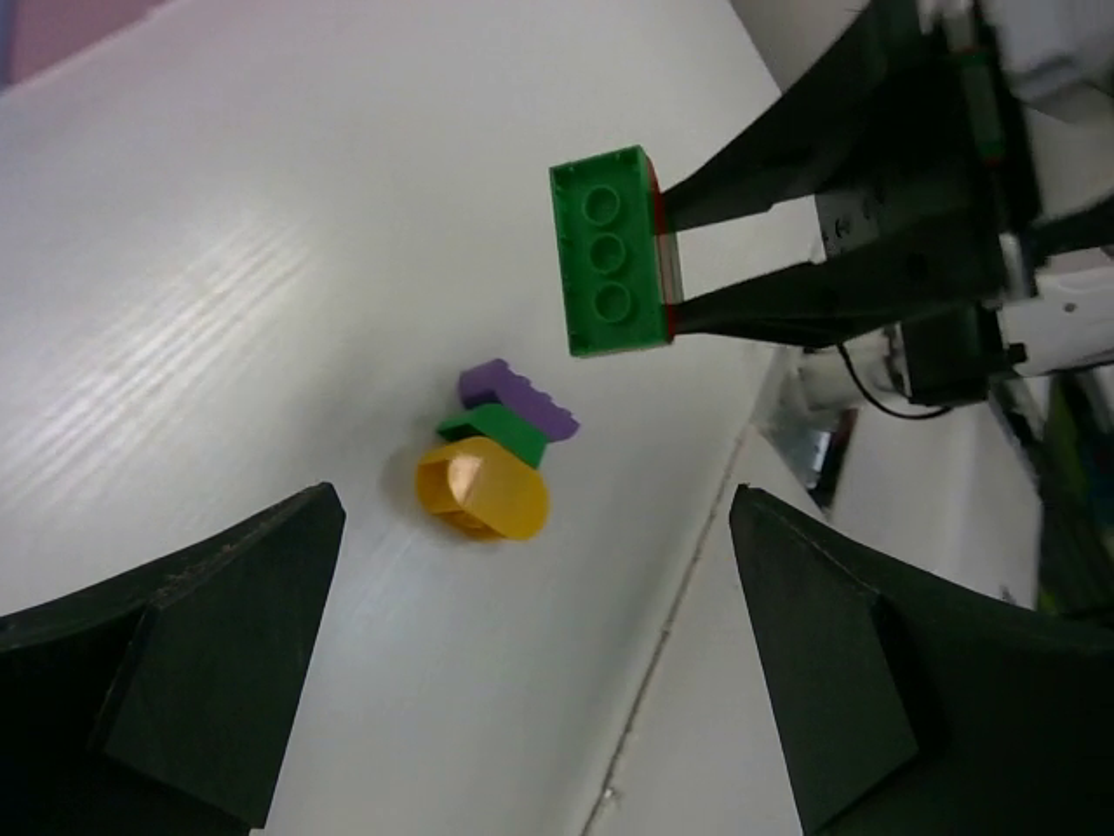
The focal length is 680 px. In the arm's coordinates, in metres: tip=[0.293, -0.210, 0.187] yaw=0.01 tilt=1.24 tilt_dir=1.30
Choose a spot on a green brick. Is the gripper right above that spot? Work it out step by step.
Green brick: pixel (601, 192)
Where the gripper would land: (280, 555)
Error right in the image ≈ 0.041 m
Error up in the image ≈ 0.105 m
Image right, in the arm's axes = (cos(yaw), sin(yaw)) = (cos(0.01), sin(0.01)) = (1.000, 0.010)
Image up, in the arm's axes = (-sin(yaw), cos(yaw)) = (-0.010, 1.000)
Move = error right · image right + error up · image up = 0.041 · (1.000, 0.010) + 0.105 · (-0.010, 1.000) = (0.040, 0.105) m
Target = tip + move = (0.293, -0.210) + (0.040, 0.105) = (0.333, -0.105) m
Distance to move = √(0.040² + 0.105²) = 0.112 m
Lined up (within 0.02 m)? 0.112 ≥ 0.02, so no
